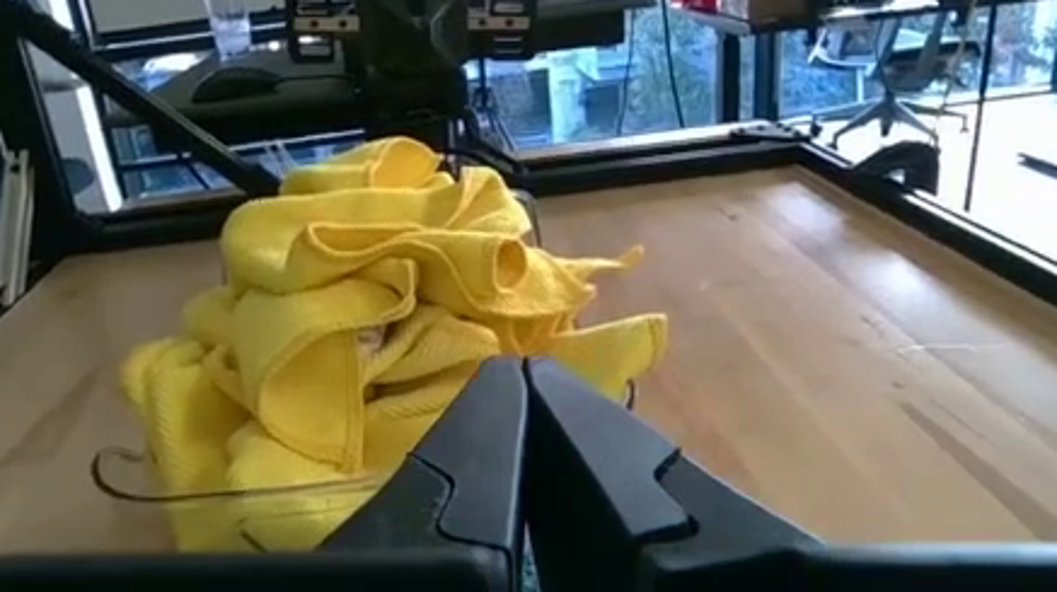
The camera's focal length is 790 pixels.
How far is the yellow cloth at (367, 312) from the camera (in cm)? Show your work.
Real size ~ 16.9 cm
Edges: (126, 392), (546, 253)
Apparent size = sqrt((546 - 126)**2 + (392 - 253)**2) = 442 px
Depth = focal length * real size / apparent size = 790 * 16.9 / 442 = 30.2 cm
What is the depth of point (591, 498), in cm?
7.0
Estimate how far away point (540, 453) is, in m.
0.086
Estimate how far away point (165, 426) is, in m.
0.262
